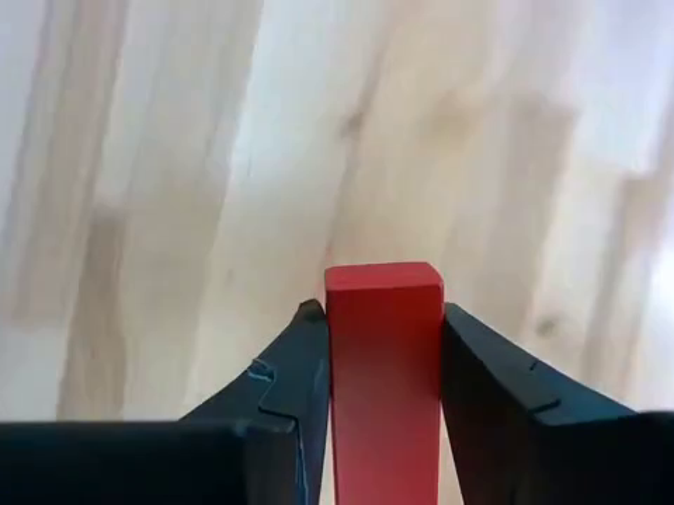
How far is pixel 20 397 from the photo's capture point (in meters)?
0.161

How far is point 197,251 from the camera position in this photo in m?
0.167

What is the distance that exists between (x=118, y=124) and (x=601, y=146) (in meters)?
0.191

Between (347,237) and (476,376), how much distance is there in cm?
10.6

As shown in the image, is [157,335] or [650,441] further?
[157,335]

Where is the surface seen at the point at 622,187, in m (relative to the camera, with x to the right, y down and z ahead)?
(0.125, -0.028, 0.195)

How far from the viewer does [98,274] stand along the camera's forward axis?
0.530 feet

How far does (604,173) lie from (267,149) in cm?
14.3

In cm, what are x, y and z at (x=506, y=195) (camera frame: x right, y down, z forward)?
(7.0, -2.3, 18.6)

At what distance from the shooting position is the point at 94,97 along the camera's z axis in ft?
0.511

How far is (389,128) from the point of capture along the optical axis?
175mm

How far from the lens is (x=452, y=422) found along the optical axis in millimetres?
88

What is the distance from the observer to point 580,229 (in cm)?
19.3

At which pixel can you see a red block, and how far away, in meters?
(382,357), 0.091 meters

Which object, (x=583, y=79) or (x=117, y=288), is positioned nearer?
(x=117, y=288)

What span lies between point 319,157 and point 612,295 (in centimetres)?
14.3

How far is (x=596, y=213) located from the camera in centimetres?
19.4

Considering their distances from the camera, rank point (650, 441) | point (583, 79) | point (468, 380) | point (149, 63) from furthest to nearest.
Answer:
point (583, 79), point (149, 63), point (468, 380), point (650, 441)
